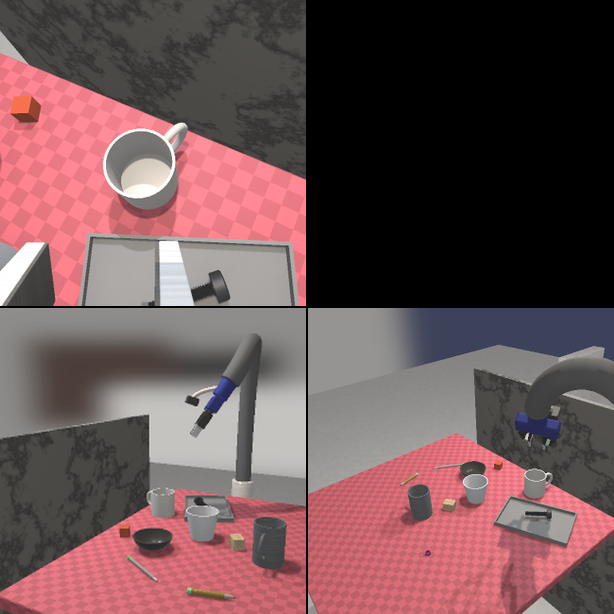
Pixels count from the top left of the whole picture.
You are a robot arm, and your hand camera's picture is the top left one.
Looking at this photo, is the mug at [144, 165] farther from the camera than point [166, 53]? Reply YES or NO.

NO

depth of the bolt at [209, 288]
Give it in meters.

around 0.291 m

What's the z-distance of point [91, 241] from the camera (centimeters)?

around 34.0 cm

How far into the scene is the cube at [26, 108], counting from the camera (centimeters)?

around 39.2 cm

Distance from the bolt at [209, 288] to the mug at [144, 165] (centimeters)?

around 16.3 cm

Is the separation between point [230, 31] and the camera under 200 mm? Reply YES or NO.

NO

